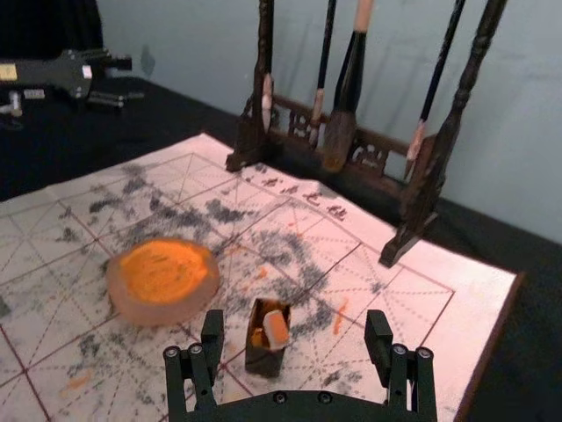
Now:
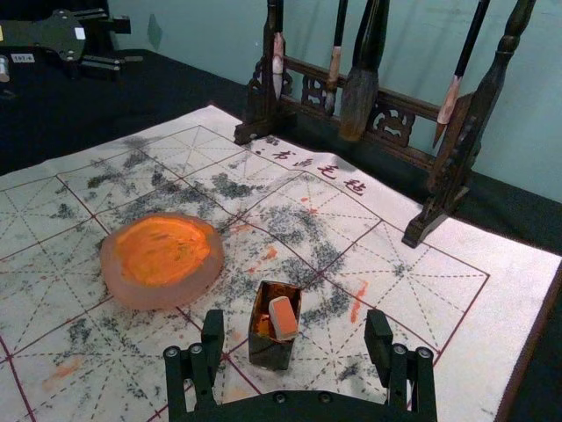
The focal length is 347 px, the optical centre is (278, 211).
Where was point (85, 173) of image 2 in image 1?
[86, 199]
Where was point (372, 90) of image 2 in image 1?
[351, 129]
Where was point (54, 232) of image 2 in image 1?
[59, 255]
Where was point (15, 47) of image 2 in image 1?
[28, 84]
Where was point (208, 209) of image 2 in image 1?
[203, 233]
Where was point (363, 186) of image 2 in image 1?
[344, 212]
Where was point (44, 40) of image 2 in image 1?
[54, 79]
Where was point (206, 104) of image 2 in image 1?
[199, 132]
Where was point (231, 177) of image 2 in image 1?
[223, 202]
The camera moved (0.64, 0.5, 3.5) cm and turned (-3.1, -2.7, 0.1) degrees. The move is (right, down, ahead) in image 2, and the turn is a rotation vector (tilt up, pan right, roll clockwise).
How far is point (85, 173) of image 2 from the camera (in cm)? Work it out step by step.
In image 1: (86, 199)
Lens distortion: small
With the camera's turn undone = (86, 199) rotated by (3.1, 2.7, -0.1) degrees = (106, 181)
Disparity in x = 106 - 85 = 21 px
Pixels from centre = 106 - 278 = -172 px
Depth = (focal length * move right - pixels from centre * move ahead) / disparity = (347 * 0.64 - (-172) * 3.5) / 21 = (222.08 - (-602)) / 21 = 824.08 / 21 = 39.2 cm
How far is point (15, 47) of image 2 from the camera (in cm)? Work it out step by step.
In image 1: (28, 84)
Lens distortion: small
With the camera's turn undone = (28, 84) rotated by (3.1, 2.7, -0.1) degrees = (47, 67)
Disparity in x = 47 - 15 = 32 px
Pixels from centre = 47 - 278 = -231 px
Depth = (focal length * move right - pixels from centre * move ahead) / disparity = (347 * 0.64 - (-231) * 3.5) / 32 = (222.08 - (-808.5)) / 32 = 1030.58 / 32 = 32.2 cm
